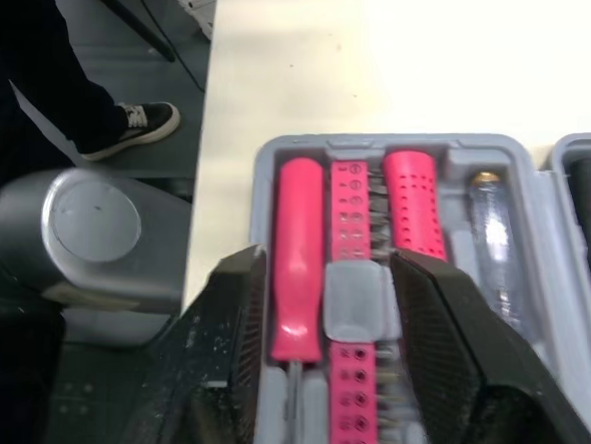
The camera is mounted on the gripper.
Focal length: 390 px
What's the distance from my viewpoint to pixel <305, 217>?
16.5 centimetres
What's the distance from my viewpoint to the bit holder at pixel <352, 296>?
15.1 centimetres
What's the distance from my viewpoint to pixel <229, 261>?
8.6 centimetres
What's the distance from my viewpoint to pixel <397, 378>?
14.4 centimetres
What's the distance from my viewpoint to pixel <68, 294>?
25.3 centimetres
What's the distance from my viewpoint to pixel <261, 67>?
22.1 centimetres
